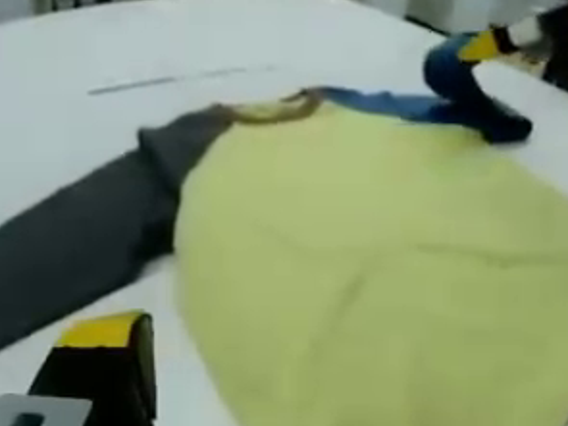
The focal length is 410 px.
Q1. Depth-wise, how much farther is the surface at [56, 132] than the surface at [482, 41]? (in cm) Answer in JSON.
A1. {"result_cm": 6.4}

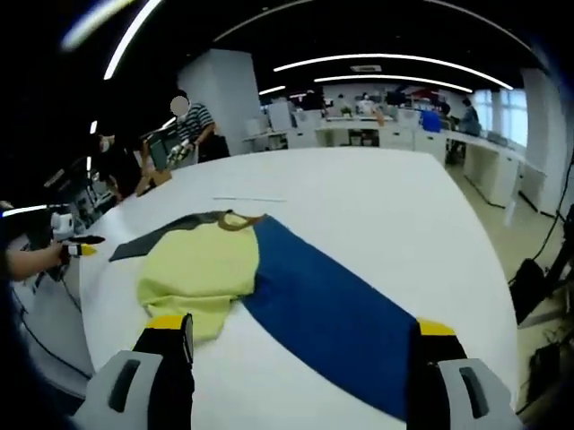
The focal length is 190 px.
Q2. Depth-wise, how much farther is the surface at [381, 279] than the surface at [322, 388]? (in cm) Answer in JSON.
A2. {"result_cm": 8.9}

